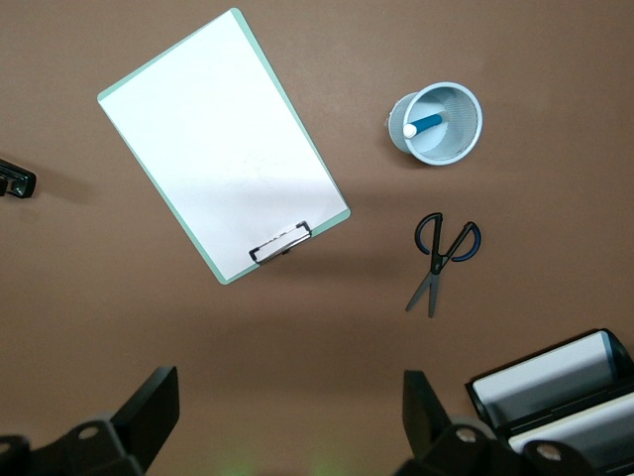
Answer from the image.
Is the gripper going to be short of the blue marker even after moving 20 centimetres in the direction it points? Yes
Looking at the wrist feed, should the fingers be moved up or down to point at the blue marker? Up
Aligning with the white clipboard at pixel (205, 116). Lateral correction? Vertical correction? 13.8 centimetres left; 18.3 centimetres up
